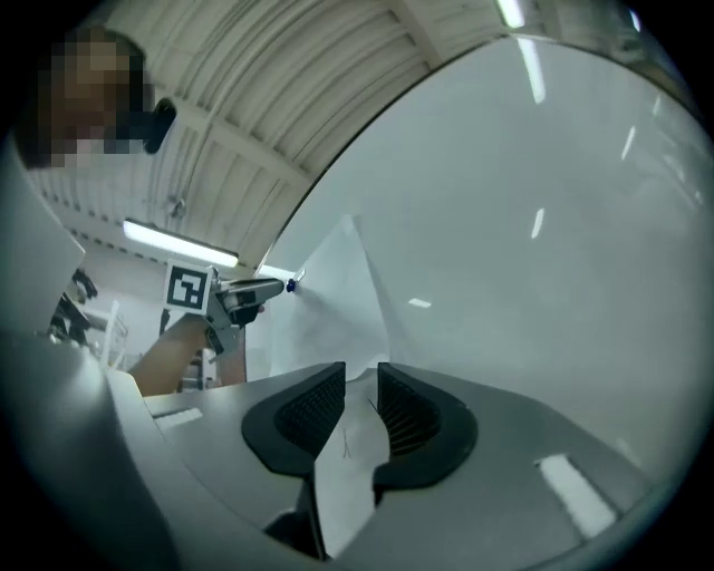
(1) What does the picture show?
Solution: It shows a fisheye view from a gripper with black fingertips near a white sheet, with a person and another gripper device on the left.
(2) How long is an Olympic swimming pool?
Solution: 50 metres
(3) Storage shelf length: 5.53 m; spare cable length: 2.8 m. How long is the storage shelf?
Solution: The storage shelf is 5.53 m long.
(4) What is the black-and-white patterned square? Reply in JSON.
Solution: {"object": "fiducial marker"}
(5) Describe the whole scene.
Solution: A fisheye view looks out past a gripper with two black, ribbed fingertips, with a white sheet-like piece between and beyond them. On the left, a person with a blurred face is near a second gripper device that carries a black-and-white square marker. A large, glossy pale surface fills the right side, and a white ribbed ceiling with bright strip lights is overhead.
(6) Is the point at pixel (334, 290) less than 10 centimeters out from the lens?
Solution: No.
